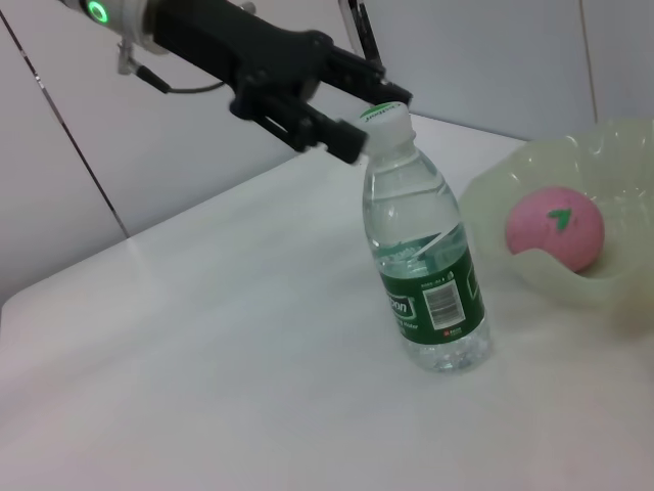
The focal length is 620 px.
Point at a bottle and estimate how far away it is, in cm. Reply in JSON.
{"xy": [412, 219], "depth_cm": 36.8}
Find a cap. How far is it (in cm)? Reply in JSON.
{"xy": [384, 122], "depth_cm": 34.7}
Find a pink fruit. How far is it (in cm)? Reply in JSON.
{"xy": [557, 220], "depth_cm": 44.2}
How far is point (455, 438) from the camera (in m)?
0.372
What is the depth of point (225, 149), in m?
0.872
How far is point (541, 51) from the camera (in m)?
0.610
